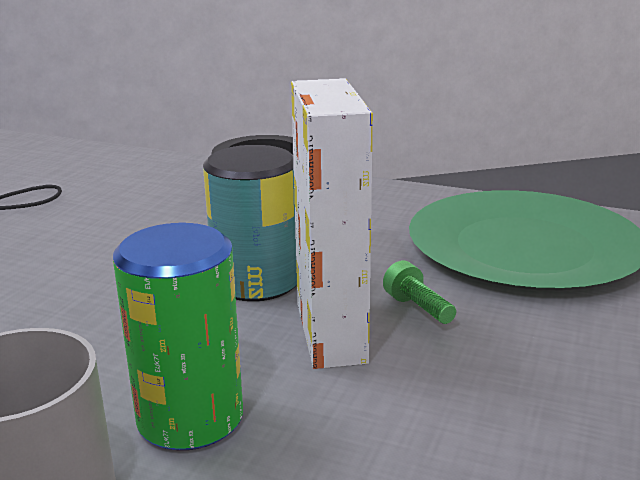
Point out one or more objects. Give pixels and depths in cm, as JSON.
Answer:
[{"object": "can", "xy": [180, 333], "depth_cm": 41.7}, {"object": "plate", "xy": [528, 238], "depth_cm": 70.9}]

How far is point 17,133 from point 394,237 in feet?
1.97

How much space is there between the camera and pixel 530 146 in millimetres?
3350

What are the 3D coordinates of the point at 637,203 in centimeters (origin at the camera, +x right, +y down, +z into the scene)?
(122.5, -14.1, 296.4)

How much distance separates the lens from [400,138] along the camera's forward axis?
3176 mm

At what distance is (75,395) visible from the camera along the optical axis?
1.195 feet

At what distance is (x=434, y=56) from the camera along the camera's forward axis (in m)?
3.07

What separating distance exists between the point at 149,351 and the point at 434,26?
2799mm

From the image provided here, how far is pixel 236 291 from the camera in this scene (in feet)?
2.00

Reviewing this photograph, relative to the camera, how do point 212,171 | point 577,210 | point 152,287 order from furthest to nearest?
point 577,210 > point 212,171 > point 152,287

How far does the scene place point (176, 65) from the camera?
111.27 inches

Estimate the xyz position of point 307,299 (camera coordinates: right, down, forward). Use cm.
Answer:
(-0.9, 4.1, 53.2)

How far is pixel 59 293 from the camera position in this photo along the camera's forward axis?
0.63m

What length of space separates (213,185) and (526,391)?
0.27m

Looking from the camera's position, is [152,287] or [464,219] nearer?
[152,287]

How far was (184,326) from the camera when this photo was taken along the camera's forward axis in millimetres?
416

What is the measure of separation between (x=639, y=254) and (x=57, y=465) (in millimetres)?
499

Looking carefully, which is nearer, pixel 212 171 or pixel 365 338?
pixel 365 338
